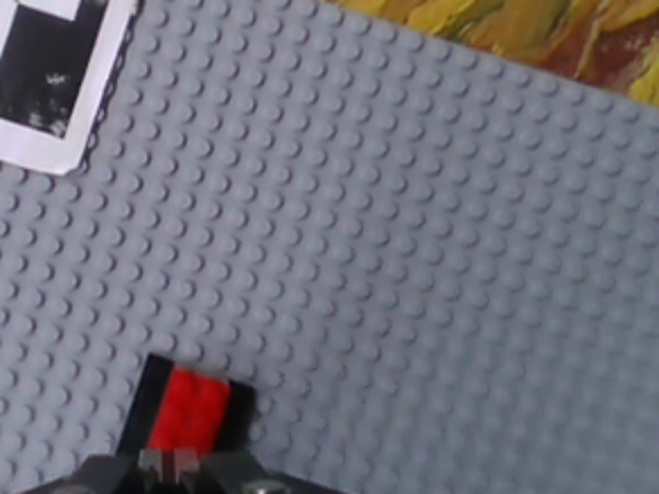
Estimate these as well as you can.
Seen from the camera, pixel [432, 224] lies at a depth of 30 cm.
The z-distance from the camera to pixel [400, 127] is 30 cm.
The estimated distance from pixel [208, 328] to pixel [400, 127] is 8 cm.
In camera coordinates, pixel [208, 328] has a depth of 29 cm.
